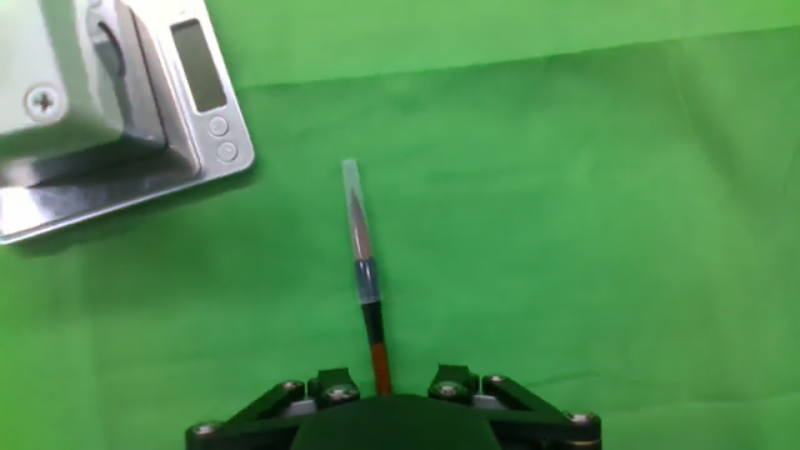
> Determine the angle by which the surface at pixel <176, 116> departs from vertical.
63 deg
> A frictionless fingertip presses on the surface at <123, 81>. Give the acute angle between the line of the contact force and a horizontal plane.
0 deg
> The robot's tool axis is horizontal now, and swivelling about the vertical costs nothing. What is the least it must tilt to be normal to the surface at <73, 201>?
82 deg
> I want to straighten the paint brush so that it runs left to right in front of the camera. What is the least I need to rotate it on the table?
80 deg
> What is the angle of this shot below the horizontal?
89 deg
